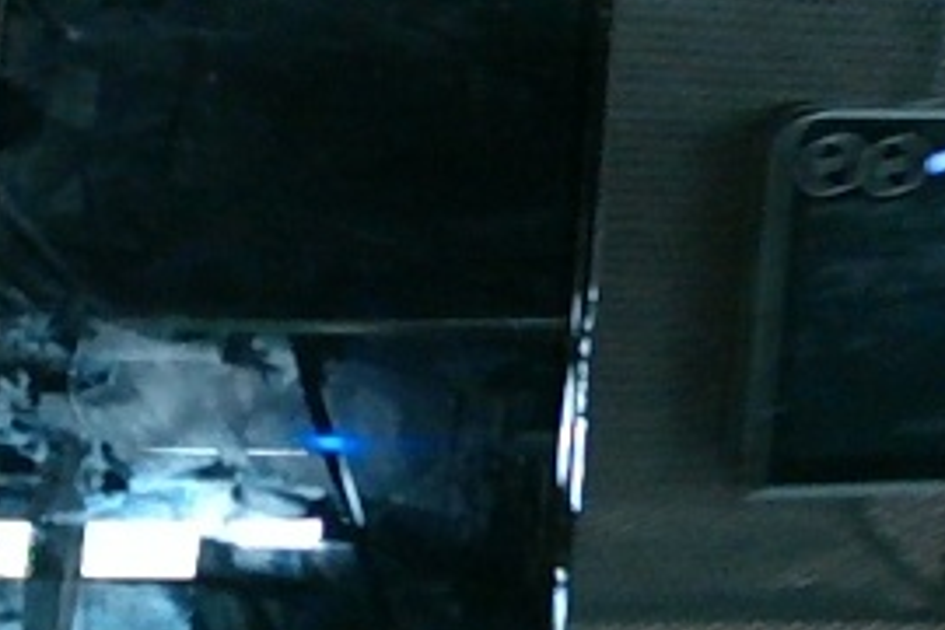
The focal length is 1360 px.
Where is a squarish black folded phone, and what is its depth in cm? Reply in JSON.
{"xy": [925, 292], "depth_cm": 27.7}
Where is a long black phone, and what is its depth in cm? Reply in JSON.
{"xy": [267, 547], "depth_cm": 15.6}
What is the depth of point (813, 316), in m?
0.276
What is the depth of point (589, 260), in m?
0.162
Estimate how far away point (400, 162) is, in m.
0.164
